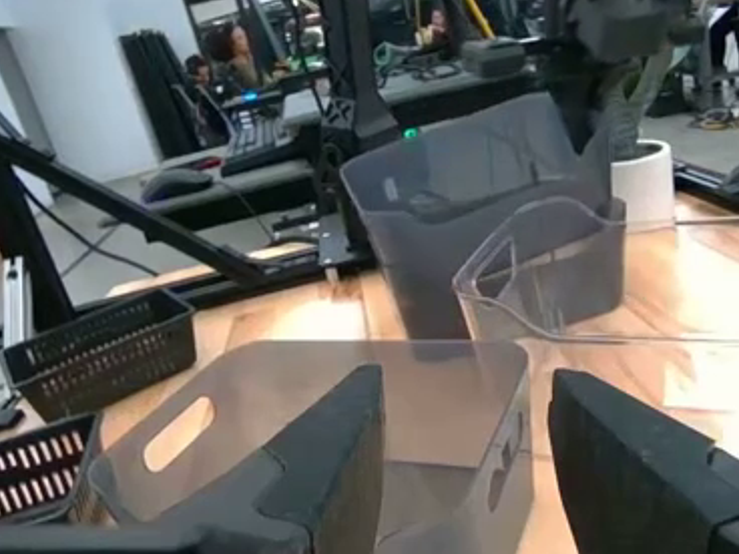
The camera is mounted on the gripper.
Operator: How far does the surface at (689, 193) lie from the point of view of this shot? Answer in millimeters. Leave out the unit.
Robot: 701
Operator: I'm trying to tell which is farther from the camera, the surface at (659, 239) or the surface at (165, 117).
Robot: surface at (165, 117)
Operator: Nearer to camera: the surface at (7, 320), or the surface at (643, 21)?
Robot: surface at (643, 21)
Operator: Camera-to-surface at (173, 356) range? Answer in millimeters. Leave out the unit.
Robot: 616
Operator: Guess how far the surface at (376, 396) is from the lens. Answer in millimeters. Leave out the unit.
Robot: 92
